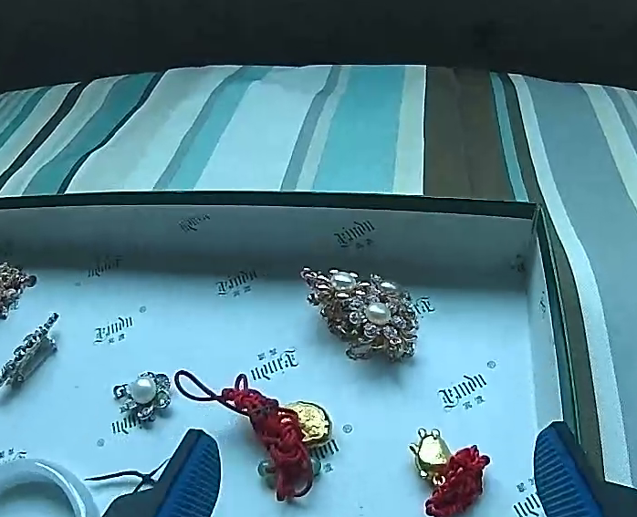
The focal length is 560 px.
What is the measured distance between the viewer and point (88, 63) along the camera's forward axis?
69.5 centimetres

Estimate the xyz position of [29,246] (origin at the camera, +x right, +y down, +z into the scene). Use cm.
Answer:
(-15.7, -0.9, 27.4)

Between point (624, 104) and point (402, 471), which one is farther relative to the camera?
point (624, 104)

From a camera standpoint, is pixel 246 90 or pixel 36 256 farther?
pixel 246 90

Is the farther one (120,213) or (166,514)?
(120,213)

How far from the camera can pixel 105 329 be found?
23.5 cm

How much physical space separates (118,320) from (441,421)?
0.476 ft

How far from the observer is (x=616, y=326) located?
20.8 cm

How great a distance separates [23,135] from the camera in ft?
1.393

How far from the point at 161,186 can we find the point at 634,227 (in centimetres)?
26.2

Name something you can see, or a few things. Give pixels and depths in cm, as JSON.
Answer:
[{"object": "red charm", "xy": [454, 475], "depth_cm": 16.3}]

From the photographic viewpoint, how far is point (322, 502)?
171mm

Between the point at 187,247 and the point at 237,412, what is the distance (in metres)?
0.097

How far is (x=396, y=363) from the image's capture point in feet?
0.678

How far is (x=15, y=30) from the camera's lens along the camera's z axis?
0.663 meters

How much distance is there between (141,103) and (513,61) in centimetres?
43.3

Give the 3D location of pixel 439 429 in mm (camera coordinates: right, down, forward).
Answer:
(42, 60, 185)

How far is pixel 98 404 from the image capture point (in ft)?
0.681
